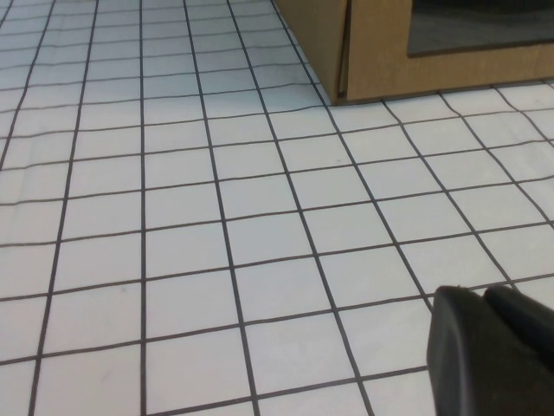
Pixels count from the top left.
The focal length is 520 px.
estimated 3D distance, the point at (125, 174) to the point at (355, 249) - 16 cm.
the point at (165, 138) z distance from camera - 39 cm.
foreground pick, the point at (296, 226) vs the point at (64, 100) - The point at (296, 226).
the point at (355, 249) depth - 30 cm.
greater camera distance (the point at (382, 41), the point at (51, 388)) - The point at (382, 41).
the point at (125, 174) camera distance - 36 cm.
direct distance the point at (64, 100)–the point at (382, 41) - 26 cm.
